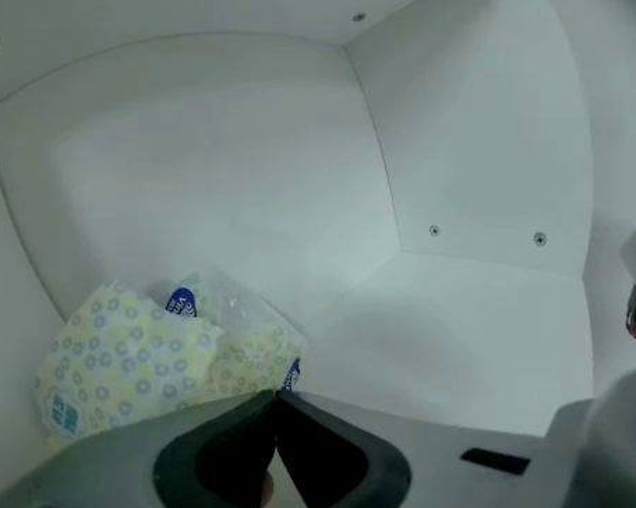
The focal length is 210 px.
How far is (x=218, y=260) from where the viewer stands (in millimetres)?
144

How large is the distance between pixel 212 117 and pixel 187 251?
0.335 ft

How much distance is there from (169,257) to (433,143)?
11.79 inches

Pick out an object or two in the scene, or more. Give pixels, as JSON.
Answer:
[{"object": "pack", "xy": [141, 357]}]

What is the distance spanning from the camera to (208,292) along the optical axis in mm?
138

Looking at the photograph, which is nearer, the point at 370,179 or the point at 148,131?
the point at 148,131

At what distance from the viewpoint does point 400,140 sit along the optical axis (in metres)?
0.264

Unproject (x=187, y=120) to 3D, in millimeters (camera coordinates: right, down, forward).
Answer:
(-86, -99, 122)

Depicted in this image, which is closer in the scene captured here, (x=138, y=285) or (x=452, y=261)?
(x=138, y=285)

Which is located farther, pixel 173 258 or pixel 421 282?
pixel 421 282

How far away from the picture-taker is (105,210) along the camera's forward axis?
0.091 m

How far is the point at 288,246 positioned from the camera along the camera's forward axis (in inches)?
7.24

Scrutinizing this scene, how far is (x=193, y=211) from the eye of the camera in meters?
0.130

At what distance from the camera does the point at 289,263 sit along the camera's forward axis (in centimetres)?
18.6

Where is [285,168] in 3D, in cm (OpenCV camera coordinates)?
(-2.6, -7.4, 17.7)

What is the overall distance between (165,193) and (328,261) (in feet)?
0.517

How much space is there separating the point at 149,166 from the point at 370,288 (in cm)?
24.5

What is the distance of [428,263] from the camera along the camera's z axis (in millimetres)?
276
